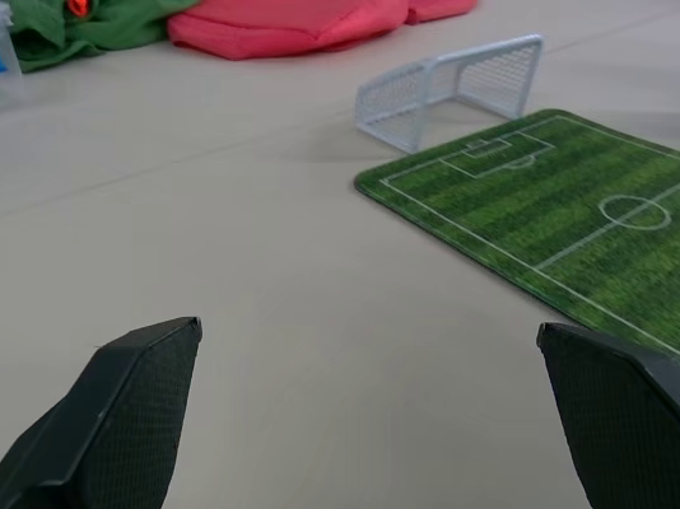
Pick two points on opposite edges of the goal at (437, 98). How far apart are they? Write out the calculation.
Physical size ≈ 12.7 cm
Edge pixels: (357, 126), (537, 65)
Size in pixels = sqrt((537 - 357)^2 + (126 - 65)^2) = 190 px
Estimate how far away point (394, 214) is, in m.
0.261
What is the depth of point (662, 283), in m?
0.209
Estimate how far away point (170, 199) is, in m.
0.277
